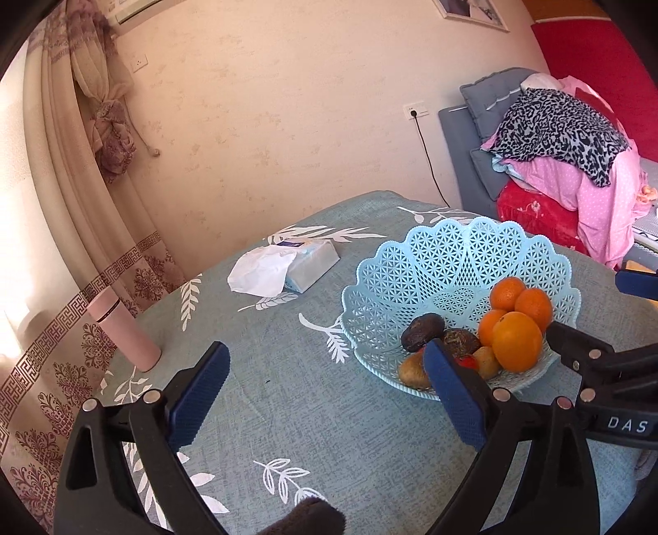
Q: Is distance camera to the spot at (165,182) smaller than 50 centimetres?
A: no
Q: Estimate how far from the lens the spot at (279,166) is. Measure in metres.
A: 1.120 metres
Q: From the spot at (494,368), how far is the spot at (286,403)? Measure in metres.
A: 0.186 metres
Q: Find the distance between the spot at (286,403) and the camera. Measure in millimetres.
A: 221 millimetres
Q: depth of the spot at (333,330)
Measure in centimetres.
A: 28.2 centimetres
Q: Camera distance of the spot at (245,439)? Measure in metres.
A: 0.195 metres
